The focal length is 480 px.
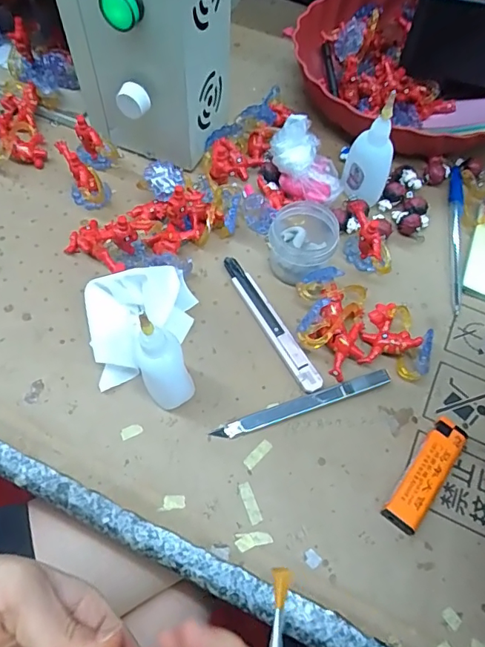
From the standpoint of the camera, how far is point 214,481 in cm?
31.8

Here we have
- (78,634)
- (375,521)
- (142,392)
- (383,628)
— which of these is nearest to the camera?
(78,634)

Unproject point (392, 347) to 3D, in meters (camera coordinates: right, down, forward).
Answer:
(0.113, 0.018, 0.362)

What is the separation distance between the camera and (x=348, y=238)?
42.5 centimetres

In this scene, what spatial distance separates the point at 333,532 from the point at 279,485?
1.72 inches

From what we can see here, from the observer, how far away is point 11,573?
0.620 ft

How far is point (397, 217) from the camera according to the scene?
436mm

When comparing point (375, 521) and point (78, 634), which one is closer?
point (78, 634)

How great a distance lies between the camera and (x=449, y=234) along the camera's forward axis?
1.431ft

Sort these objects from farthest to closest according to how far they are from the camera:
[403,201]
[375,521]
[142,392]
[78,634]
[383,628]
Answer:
[403,201], [142,392], [375,521], [383,628], [78,634]

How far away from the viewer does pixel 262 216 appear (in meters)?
0.419

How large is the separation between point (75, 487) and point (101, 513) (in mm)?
25

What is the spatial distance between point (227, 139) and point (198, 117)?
0.041 metres

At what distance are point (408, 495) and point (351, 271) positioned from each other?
0.188 metres

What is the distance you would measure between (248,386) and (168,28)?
0.266 meters

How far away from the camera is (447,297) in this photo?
0.403 m

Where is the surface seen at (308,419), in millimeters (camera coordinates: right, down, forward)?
(46, 68, 342)

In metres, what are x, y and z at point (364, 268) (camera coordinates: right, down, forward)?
(0.105, -0.047, 0.415)

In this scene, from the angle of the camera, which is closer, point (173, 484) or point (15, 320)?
point (173, 484)

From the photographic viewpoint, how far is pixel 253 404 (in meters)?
0.346

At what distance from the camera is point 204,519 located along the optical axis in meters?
0.307

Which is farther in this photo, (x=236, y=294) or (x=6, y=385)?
(x=236, y=294)

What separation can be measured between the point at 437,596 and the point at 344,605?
0.058 m
